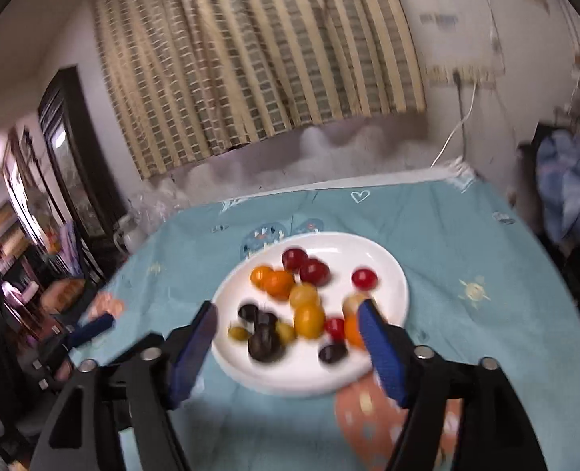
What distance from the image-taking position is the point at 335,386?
8.65 inches

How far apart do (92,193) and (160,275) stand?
4.134 ft

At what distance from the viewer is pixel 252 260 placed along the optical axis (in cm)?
39.6

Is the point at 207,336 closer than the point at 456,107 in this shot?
Yes

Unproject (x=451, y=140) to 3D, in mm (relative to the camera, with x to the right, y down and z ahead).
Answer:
(682, -407, 821)

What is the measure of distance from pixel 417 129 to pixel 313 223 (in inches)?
30.08

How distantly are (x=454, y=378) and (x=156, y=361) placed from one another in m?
0.102

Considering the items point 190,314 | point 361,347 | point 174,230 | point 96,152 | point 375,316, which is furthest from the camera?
point 96,152

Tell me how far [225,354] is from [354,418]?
6.41 inches

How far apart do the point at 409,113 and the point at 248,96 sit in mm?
651

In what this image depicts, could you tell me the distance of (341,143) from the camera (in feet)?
3.271

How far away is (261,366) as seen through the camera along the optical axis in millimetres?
258

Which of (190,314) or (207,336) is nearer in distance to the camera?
(207,336)

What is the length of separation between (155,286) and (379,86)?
89.5 cm

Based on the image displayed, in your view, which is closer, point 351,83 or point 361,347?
point 361,347

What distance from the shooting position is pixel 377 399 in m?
0.193

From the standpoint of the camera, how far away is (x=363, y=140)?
37.96 inches

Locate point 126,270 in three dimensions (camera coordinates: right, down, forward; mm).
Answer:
(-442, 93, 552)

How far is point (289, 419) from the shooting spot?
0.659ft

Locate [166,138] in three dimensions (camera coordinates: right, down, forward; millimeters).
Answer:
(-630, -502, 1073)

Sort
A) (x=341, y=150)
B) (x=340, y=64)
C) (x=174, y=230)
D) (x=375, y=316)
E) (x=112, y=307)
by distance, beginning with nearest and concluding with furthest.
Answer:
(x=375, y=316), (x=112, y=307), (x=174, y=230), (x=340, y=64), (x=341, y=150)

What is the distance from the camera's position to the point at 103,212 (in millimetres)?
1257

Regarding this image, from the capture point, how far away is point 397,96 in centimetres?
73.3
